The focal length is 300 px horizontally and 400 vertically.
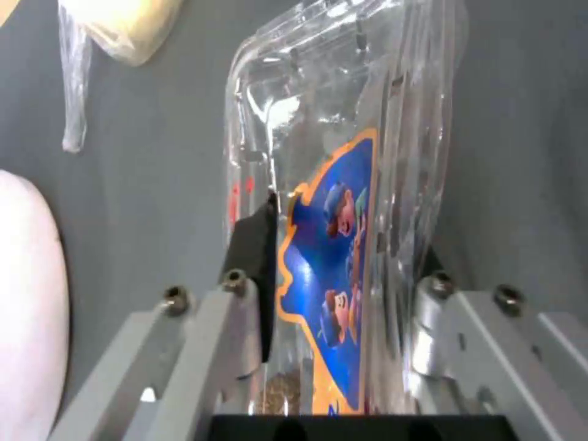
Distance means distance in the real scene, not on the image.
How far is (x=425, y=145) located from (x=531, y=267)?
0.051 m

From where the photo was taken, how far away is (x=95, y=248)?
8.21 inches

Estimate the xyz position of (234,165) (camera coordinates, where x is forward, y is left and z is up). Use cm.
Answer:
(14.1, 2.8, 1.9)

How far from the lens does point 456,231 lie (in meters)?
0.117

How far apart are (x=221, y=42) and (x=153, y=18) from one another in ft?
0.135

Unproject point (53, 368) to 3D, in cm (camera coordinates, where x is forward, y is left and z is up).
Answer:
(20.7, 16.9, -7.9)

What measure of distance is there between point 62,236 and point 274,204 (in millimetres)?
202

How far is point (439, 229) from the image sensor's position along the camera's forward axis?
0.389 feet

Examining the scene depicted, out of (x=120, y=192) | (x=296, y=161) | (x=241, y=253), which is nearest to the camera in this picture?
(x=241, y=253)

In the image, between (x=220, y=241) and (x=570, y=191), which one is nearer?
(x=570, y=191)

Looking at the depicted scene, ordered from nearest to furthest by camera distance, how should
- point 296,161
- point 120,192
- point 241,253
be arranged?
point 241,253
point 296,161
point 120,192

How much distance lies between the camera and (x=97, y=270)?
0.206 m

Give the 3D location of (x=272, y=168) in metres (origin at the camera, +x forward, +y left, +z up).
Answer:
(0.128, 0.009, 0.016)

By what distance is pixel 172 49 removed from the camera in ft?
0.597

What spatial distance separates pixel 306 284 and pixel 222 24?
124mm

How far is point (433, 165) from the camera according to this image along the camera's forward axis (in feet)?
0.368

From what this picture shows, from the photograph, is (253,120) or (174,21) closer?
(253,120)

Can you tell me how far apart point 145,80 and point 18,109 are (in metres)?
0.170

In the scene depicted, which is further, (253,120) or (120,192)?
(120,192)

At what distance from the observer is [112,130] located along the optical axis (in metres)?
0.204

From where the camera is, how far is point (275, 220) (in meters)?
0.117

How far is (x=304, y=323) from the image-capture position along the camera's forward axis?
4.49 inches
